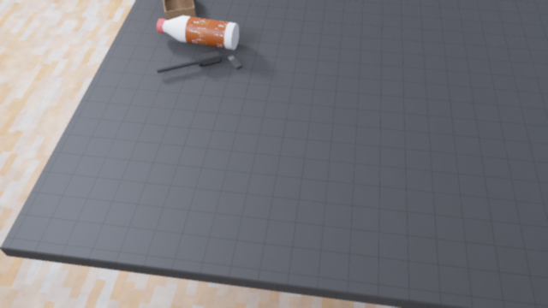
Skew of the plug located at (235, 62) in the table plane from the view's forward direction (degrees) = 31
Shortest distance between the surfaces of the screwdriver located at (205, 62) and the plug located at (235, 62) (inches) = 0.6
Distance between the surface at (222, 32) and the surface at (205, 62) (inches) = 2.8
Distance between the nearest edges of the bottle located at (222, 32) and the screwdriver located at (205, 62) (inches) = 0.7
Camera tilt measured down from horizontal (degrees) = 51
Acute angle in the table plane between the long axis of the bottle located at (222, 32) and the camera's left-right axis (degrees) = 14
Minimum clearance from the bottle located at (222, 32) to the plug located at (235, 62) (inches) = 0.6
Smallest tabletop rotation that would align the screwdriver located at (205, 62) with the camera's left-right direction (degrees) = 19
